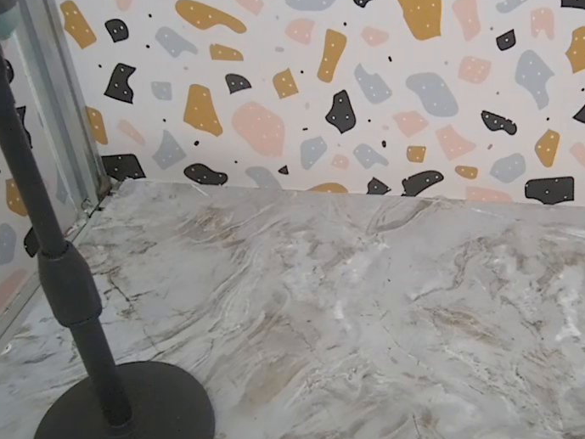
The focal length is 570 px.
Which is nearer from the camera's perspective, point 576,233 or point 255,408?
point 255,408

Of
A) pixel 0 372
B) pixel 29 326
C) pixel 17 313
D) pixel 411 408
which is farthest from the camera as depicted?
pixel 17 313

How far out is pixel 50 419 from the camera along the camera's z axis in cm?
40.7

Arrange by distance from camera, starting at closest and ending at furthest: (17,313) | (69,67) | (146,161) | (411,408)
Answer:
(411,408)
(17,313)
(69,67)
(146,161)

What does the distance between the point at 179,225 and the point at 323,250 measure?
0.154 metres

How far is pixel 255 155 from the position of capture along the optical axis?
676 mm

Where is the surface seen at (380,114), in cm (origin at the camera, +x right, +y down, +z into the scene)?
(10.0, -10.3, 62.3)

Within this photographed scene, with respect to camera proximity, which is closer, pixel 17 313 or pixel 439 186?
pixel 17 313

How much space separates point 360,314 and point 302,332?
53 millimetres

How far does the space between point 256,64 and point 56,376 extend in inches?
13.33

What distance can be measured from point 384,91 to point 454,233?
0.160m

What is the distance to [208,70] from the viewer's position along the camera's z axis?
63.5 centimetres

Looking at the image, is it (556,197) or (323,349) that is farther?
(556,197)

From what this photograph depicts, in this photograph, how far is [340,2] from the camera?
574mm

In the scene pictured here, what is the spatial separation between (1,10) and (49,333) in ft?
0.909

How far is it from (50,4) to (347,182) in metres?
0.334

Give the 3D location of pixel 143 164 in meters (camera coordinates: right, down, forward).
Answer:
(-0.165, -0.054, 0.709)

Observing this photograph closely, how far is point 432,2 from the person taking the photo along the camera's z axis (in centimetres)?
55.6

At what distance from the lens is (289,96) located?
24.91 inches

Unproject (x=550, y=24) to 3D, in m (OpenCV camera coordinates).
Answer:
(0.255, -0.177, 0.542)

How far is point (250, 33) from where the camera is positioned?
60.7 cm

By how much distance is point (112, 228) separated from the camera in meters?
0.620

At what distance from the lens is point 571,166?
0.606 metres
